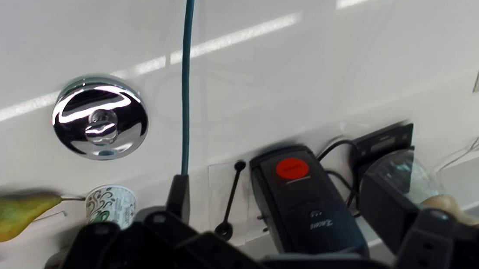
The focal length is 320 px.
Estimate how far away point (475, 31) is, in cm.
53.7
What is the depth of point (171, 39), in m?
0.426
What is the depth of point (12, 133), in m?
0.443
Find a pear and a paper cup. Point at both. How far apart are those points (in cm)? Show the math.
Pear: pixel (6, 215), depth ≈ 46.1 cm
Paper cup: pixel (111, 202), depth ≈ 50.4 cm
Offset in the image plane ≈ 13.6 cm
Depth offset = 50.4 − 46.1 = 4.3 cm
Distance = √(offset in the image plane² + depth offset²) = √(13.6² + 4.3²) = 14.3 cm
